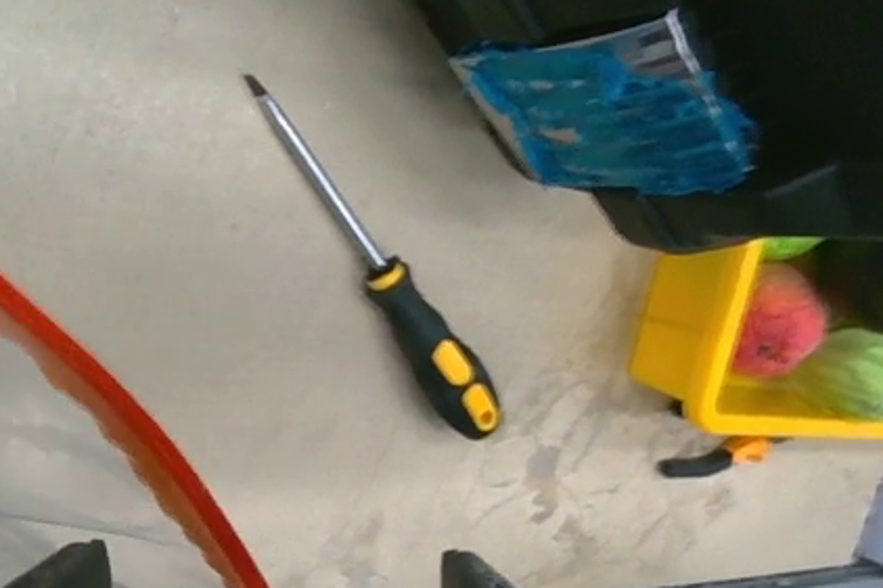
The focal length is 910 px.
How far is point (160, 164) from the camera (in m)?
0.334
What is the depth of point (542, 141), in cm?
31.6
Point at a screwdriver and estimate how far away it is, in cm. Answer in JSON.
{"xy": [450, 373], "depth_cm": 40.6}
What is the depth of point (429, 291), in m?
0.419
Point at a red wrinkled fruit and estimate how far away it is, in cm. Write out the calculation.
Location: (783, 317)
Edges: (767, 376), (802, 273)
Size in the image = sqrt((802 - 767)**2 + (376 - 273)**2) = 109 px
Actual size ~ 5.8 cm
Depth = focal length * actual size / size in the image = 910 * 5.8 / 109 = 48.4 cm
